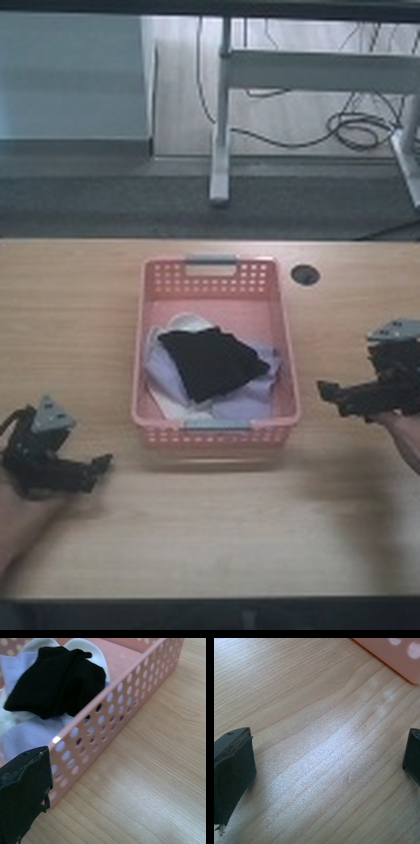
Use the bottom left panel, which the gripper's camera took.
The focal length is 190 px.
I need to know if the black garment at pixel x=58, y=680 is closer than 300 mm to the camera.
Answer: Yep.
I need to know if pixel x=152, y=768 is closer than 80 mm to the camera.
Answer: Nope.
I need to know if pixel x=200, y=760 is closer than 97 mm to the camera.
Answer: Nope.
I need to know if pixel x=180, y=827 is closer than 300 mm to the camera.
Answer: Yep.
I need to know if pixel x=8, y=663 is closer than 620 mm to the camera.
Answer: Yep.
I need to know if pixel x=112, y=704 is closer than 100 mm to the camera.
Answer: Nope.
